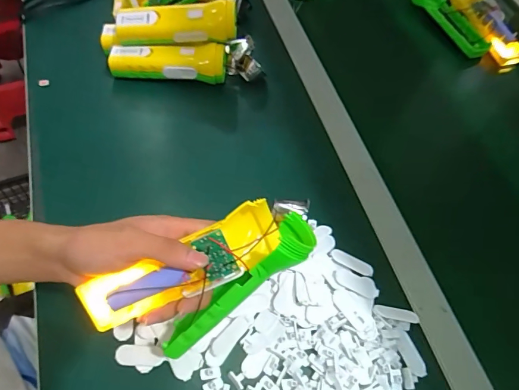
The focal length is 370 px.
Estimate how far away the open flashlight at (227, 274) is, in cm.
29.6
